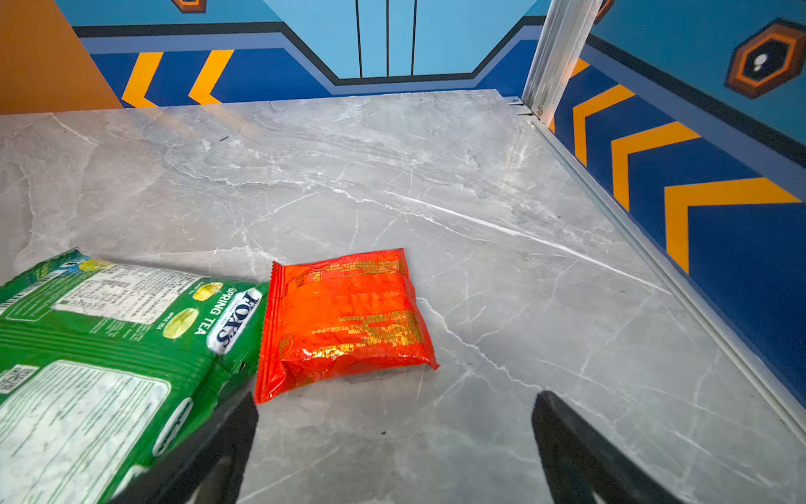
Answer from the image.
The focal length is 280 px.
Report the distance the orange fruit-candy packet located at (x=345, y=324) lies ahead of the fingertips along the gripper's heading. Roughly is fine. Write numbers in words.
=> sixty-four millimetres
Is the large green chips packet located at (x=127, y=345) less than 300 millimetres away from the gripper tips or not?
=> yes
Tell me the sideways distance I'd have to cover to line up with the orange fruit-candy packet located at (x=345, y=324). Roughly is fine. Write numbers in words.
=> twenty-nine millimetres left
